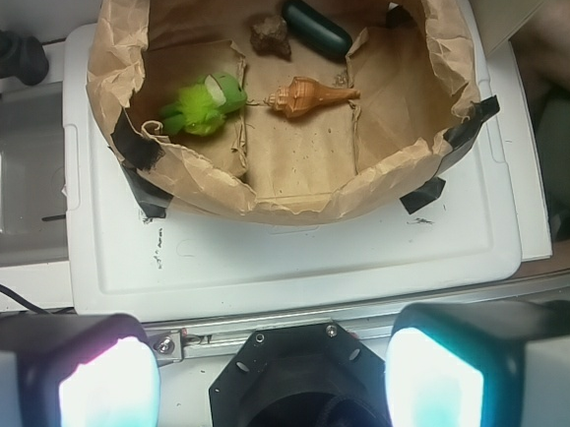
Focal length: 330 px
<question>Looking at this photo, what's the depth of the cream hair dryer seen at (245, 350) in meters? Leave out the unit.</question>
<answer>Not found.</answer>
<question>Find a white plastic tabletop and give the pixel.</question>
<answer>(295, 256)</answer>
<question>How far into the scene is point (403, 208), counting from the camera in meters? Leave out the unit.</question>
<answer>0.307</answer>
